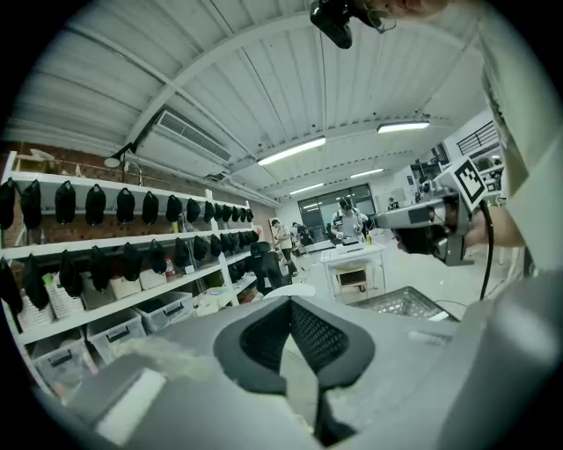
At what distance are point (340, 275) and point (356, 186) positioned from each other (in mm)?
3928

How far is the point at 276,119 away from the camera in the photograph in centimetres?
160.5

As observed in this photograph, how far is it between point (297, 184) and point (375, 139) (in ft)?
8.051

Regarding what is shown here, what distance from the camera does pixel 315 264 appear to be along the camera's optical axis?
3892mm

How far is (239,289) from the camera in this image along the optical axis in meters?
1.687

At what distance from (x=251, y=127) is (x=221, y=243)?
1.715m

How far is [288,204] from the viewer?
494.7cm

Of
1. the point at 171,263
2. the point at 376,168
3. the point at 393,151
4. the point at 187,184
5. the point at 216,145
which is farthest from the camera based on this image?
the point at 376,168

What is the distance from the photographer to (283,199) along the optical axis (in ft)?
16.209

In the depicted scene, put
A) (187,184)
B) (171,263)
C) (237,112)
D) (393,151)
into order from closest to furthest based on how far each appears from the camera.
(171,263) < (237,112) < (187,184) < (393,151)

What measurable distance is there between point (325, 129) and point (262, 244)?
2230mm

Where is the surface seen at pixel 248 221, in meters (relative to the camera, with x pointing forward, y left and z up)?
(2.369, 0.662, 0.155)

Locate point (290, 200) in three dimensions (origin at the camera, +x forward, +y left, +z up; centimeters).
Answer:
(490.6, -22.4, 107.9)

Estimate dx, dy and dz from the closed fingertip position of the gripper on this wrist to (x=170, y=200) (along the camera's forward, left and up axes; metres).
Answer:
(0.876, 1.061, 0.318)

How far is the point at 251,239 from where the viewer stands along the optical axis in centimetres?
217.8

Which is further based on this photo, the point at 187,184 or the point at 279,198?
the point at 279,198

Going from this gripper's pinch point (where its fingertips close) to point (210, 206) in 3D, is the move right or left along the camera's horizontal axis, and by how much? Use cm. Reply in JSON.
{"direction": "left", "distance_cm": 89.1}

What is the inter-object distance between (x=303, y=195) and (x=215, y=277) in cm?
392.2

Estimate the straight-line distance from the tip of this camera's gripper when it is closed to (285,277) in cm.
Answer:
200.1

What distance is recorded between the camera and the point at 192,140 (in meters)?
1.236

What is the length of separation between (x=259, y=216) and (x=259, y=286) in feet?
8.912

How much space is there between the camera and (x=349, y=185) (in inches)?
170.76

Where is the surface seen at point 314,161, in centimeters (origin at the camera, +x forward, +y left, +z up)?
(315.0, -76.3, 176.0)

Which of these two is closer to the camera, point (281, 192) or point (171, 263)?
point (171, 263)

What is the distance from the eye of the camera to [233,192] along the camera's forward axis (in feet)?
9.705

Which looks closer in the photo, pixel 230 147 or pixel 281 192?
pixel 230 147

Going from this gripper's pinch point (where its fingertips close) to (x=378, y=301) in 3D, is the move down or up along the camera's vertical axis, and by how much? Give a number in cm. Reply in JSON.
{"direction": "down", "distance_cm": 40.7}
